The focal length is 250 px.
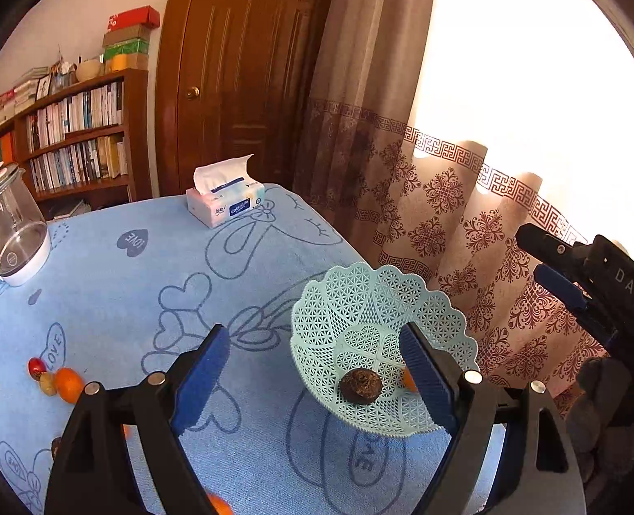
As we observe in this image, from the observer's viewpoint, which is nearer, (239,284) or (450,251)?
(239,284)

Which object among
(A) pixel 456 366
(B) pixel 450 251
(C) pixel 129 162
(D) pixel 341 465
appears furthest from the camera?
(C) pixel 129 162

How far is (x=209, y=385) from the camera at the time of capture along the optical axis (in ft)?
0.274

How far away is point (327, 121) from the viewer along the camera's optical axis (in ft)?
2.911

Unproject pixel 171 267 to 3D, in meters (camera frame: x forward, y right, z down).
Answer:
(0.322, -0.210, 0.014)

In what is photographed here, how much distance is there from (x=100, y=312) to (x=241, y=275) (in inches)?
8.29

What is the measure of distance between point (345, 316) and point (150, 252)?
308mm

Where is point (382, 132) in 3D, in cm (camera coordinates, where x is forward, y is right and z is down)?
(84.3, 24.8, -47.2)

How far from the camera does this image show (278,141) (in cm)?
124.8

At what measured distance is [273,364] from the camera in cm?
24.9

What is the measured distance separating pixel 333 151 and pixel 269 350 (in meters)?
0.861

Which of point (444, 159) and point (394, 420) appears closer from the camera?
point (394, 420)

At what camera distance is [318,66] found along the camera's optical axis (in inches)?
33.96

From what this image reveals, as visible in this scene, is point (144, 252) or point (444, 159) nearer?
point (144, 252)

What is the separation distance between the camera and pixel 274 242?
405 mm

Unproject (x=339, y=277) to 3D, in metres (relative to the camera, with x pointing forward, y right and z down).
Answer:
(0.307, 0.027, 0.025)

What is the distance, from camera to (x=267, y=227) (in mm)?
436

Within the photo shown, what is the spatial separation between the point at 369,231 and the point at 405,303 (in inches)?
30.42

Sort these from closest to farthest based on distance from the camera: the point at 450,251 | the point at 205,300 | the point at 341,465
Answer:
the point at 341,465, the point at 205,300, the point at 450,251

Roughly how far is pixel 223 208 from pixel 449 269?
51.9 cm

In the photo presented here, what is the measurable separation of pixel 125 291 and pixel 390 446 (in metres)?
0.369

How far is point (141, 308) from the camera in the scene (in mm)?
258

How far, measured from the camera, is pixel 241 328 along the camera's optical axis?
0.275 meters
